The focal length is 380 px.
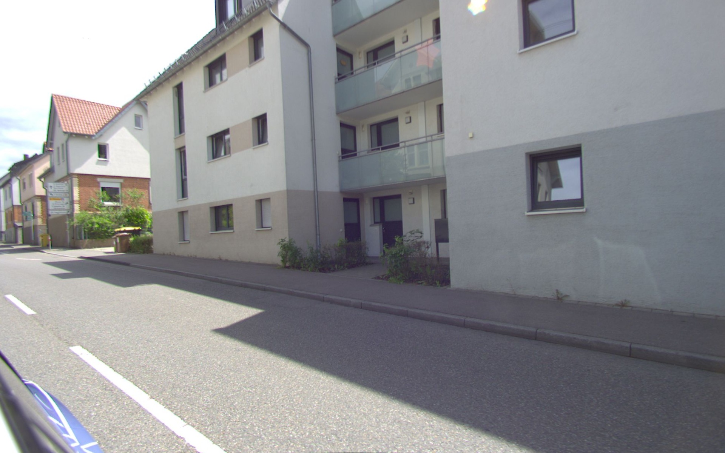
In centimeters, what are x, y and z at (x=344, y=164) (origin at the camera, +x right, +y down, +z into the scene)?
(-46, -219, 1384)

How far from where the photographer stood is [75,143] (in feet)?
90.3

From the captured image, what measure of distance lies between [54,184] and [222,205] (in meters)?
20.2

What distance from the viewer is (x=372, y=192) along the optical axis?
14.7 m

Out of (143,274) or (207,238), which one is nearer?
(143,274)

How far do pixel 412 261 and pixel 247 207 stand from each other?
744 centimetres

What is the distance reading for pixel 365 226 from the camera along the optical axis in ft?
49.1

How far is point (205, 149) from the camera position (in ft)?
51.0

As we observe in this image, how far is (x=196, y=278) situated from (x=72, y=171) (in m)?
23.5

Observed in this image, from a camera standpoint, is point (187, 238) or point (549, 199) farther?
point (187, 238)

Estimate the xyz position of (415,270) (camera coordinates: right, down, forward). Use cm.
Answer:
(150, 111, 956)

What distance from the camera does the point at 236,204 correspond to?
14.1 m

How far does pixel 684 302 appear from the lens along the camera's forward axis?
540 centimetres

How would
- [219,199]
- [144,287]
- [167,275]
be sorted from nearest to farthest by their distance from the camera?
[144,287], [167,275], [219,199]

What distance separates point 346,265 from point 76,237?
2581 cm

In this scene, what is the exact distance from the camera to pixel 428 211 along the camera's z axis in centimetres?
1301

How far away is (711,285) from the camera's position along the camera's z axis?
5.19 meters

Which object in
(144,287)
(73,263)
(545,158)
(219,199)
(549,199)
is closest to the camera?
(549,199)

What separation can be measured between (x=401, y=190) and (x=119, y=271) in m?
10.2

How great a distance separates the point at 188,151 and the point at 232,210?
174 inches

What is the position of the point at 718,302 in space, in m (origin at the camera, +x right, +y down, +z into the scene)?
(4.96, 1.03, 5.18)

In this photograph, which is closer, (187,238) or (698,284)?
(698,284)

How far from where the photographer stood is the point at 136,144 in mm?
30577
